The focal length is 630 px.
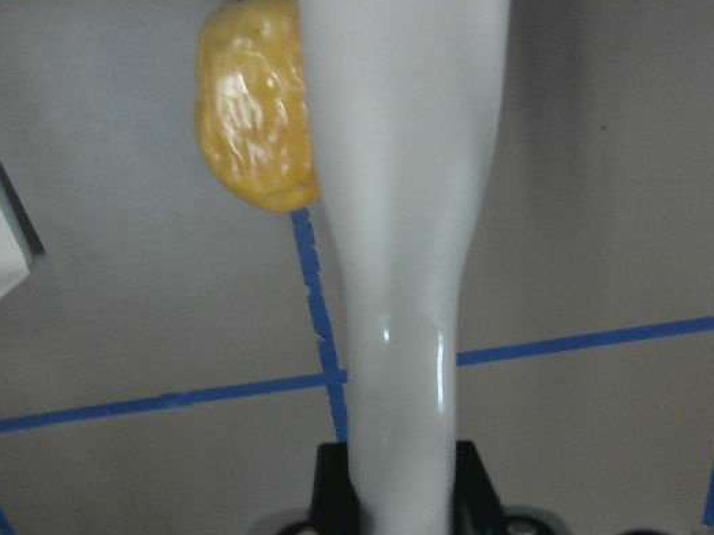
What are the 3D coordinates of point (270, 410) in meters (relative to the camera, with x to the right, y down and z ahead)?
(-0.052, 0.086, 0.382)

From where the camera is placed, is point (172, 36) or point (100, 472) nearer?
point (172, 36)

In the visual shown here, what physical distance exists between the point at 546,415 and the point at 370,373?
287 millimetres

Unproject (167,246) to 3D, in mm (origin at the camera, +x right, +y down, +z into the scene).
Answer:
(-97, -11, 323)

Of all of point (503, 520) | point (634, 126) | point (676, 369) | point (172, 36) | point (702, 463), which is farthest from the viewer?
point (702, 463)

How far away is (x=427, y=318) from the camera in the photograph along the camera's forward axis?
0.453 ft

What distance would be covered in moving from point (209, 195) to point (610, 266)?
0.214m

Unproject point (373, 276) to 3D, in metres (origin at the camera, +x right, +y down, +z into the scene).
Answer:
(0.004, 0.002, 0.137)

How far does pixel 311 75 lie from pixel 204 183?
185 millimetres

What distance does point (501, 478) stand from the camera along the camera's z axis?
421 millimetres

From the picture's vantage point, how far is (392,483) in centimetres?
13.6

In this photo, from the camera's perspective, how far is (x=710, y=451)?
417mm

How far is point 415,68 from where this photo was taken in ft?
0.411

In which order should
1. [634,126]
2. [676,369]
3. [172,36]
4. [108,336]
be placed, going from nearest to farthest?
1. [172,36]
2. [634,126]
3. [108,336]
4. [676,369]

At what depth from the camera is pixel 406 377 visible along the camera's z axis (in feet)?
0.451

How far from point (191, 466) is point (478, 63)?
345mm

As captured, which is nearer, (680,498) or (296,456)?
(296,456)

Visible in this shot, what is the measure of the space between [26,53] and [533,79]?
22.5 cm

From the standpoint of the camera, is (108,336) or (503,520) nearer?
(503,520)

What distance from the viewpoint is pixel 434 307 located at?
138 millimetres

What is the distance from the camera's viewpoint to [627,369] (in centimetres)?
37.9

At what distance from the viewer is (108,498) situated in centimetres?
41.4

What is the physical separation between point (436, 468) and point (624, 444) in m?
0.322
